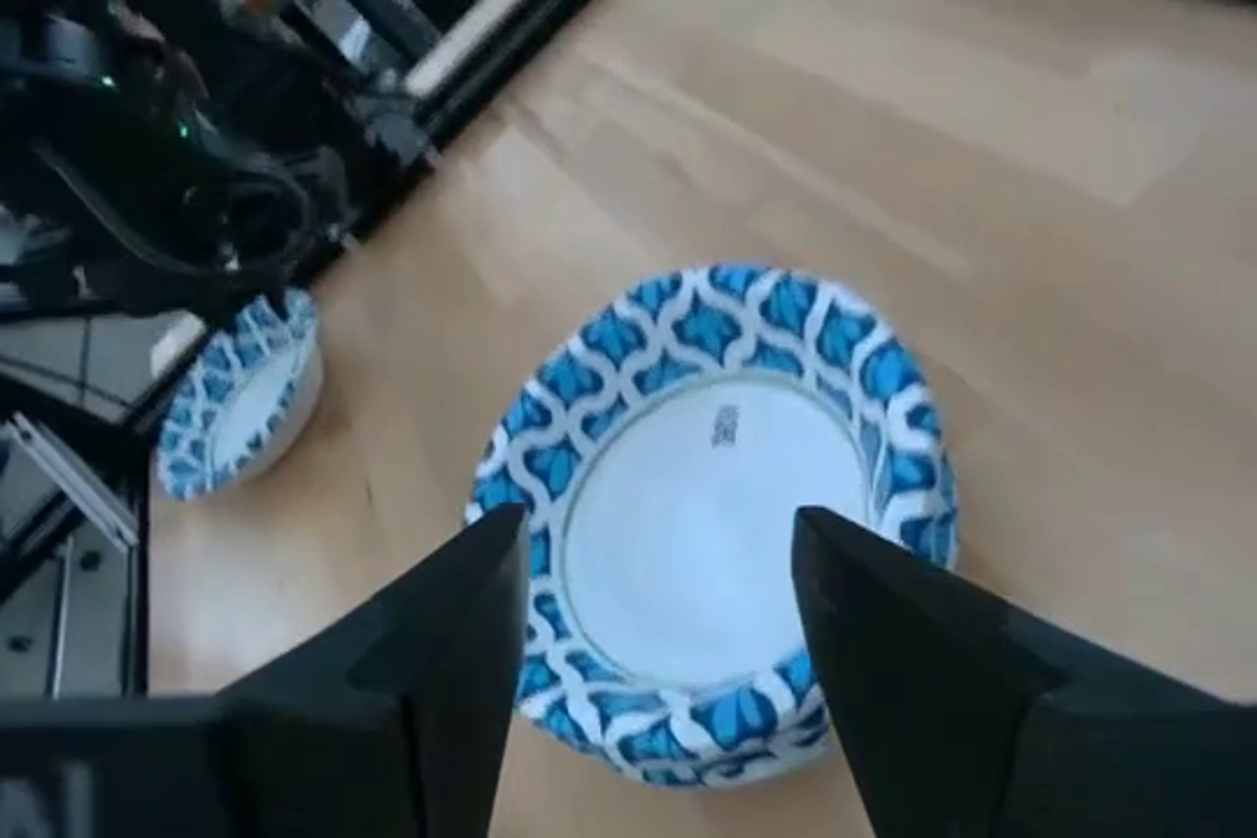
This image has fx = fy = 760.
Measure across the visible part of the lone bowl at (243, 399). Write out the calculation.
Actual span: about 18.8 cm
Edge pixels: (180, 499), (312, 296)
Span in pixels = sqrt((312 - 180)^2 + (499 - 296)^2) = 242 px
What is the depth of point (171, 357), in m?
0.79
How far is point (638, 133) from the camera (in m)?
0.53
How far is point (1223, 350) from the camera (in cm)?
26.2
